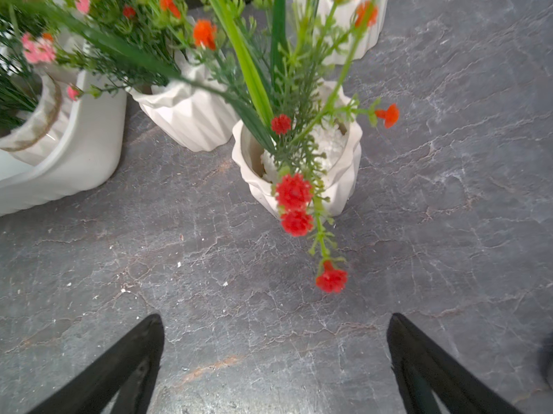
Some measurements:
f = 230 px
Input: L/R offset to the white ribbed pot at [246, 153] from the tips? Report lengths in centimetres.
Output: 2.2 centimetres left
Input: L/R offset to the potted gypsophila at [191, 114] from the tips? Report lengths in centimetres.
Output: 7.8 centimetres left
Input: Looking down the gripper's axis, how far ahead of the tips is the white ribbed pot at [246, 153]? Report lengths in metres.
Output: 0.093 metres
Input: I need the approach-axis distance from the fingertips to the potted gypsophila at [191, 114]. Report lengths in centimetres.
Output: 15.3 centimetres
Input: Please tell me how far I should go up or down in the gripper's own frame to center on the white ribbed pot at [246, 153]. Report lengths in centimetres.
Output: 4.5 centimetres up
